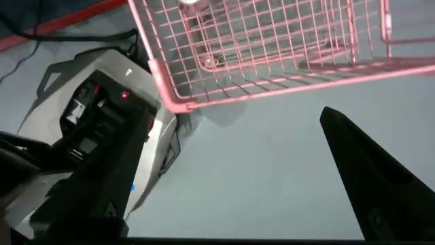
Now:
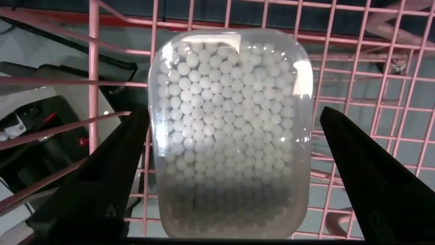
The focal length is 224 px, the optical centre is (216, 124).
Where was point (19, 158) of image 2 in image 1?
[90, 124]
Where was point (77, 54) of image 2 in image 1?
[90, 44]
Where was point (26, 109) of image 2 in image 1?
[79, 91]
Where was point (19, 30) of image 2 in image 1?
[43, 42]
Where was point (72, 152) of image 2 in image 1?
[121, 108]
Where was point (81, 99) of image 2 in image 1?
[113, 66]
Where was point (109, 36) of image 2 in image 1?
[106, 20]
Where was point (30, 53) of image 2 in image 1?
[59, 58]
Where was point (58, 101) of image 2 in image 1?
[97, 75]
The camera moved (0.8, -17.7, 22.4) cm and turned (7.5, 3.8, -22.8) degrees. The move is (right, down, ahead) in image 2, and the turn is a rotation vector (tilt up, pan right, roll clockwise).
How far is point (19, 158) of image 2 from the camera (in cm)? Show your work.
In image 1: (90, 124)
Lens distortion: small
With the camera's turn undone = (90, 124) rotated by (-7.5, -3.8, 22.8) degrees = (75, 100)
Shift in y = 100 - 158 = -58 px
Pixels from centre = 100 - 124 = -24 px
Depth = (focal length · move down - pixels from centre · move ahead) / shift = (224 · (-17.7) - (-24) · 22.4) / (-58) = (-3964.8 - (-537.6)) / (-58) = -3427.2 / (-58) = 59.1 cm
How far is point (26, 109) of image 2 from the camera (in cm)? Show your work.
In image 1: (79, 91)
Lens distortion: small
With the camera's turn undone = (79, 91) rotated by (-7.5, -3.8, 22.8) degrees = (81, 65)
Shift in x = 81 - 26 = 55 px
Pixels from centre = 81 - 216 = -135 px
Depth = (focal length · move right - pixels from centre · move ahead) / shift = (224 · 0.8 - (-135) · 22.4) / 55 = (179.2 - (-3024)) / 55 = 3203.2 / 55 = 58.2 cm
